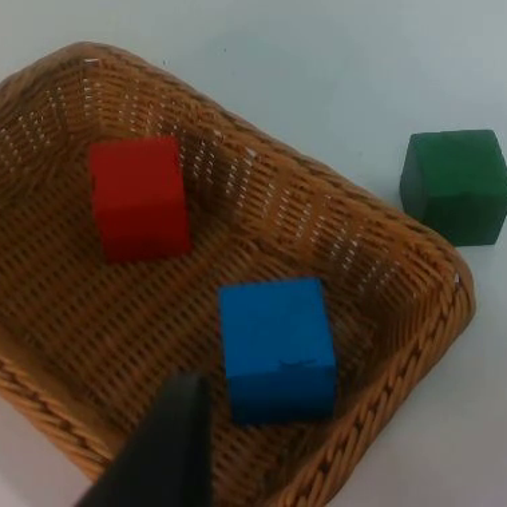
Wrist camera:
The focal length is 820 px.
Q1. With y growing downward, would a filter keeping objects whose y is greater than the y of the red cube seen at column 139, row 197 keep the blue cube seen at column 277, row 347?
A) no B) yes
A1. B

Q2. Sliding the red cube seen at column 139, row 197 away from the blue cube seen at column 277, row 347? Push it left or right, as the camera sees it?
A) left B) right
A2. A

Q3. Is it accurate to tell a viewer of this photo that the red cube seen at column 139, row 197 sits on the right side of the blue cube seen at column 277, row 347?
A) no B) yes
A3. A

